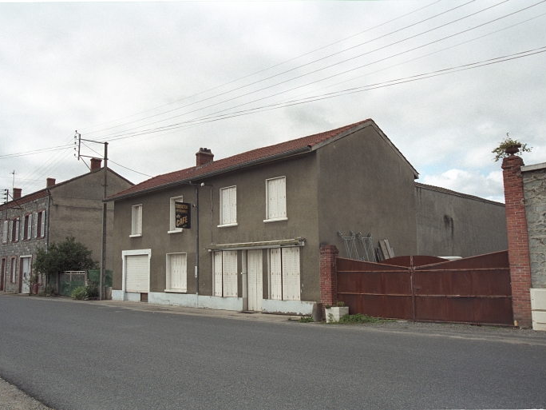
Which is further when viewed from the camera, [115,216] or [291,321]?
[115,216]

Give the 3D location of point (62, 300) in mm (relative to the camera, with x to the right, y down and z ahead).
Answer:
(-11690, 5279, 27071)

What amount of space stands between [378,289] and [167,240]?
11413 millimetres

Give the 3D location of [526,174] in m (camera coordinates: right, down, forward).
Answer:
(6.20, -0.74, 12.17)

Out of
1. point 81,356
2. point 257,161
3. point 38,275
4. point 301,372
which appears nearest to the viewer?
point 301,372

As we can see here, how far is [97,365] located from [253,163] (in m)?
11.3

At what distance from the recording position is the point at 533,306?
1138cm

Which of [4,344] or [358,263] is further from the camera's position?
[358,263]

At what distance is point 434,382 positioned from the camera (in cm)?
640

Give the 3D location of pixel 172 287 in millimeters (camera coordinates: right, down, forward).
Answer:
(-4644, 3780, 22500)

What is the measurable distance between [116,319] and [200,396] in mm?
10273

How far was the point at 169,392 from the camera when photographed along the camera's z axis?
6.13 m

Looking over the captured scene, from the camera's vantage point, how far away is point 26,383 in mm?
6823

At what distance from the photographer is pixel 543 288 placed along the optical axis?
37.1 feet

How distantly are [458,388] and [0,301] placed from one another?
2420cm

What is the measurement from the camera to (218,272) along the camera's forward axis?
65.3ft

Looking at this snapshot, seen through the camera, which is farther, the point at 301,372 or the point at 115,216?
the point at 115,216

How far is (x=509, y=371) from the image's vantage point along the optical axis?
7.08 m

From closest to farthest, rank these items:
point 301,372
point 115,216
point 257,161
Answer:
point 301,372 → point 257,161 → point 115,216

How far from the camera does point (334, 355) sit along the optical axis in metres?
8.49

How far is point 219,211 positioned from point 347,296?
6.94 metres

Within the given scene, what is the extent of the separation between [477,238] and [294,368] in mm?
20604

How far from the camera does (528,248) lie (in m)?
11.9
